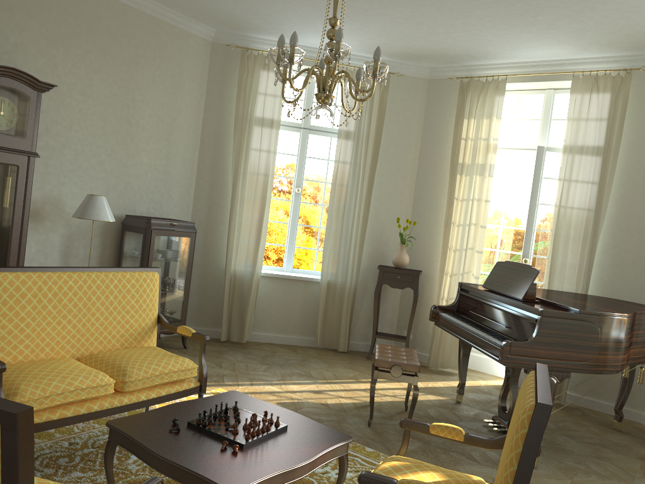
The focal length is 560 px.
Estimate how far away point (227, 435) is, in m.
2.821
